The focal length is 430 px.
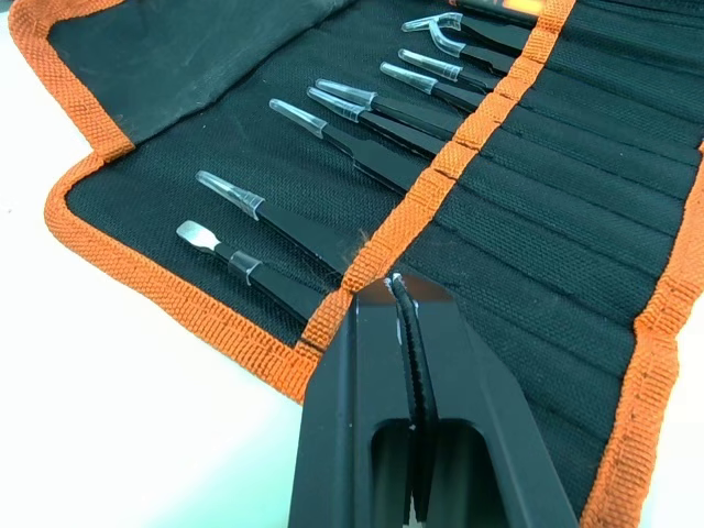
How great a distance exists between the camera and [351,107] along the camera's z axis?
5.68 inches

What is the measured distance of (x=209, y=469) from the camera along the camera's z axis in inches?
3.54

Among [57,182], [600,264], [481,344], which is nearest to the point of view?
[481,344]

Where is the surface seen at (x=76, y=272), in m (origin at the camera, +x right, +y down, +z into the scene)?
(-0.074, 0.003, 0.116)

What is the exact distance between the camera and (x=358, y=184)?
130mm

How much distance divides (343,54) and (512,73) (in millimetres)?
63

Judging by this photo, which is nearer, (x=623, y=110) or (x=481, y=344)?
(x=481, y=344)

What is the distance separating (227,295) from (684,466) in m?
0.105

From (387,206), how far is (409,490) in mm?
79

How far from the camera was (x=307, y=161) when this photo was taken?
0.136 metres

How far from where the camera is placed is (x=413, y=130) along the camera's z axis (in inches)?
5.44

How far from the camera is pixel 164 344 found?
10.5 cm

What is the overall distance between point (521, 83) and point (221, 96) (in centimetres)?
10.6

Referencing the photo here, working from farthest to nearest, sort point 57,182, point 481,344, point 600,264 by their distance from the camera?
point 57,182
point 600,264
point 481,344

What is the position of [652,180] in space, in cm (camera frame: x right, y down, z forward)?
(8.7, -2.3, 12.3)

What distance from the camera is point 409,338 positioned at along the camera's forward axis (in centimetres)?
7.3

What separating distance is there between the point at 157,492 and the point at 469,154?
0.117 m

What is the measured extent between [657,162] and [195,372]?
0.141 m

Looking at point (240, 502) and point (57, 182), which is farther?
point (57, 182)

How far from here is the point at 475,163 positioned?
0.128m

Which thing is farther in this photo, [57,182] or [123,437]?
[57,182]

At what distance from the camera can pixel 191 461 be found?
0.298ft

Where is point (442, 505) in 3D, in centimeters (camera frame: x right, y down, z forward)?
(1.3, 3.5, 6.1)
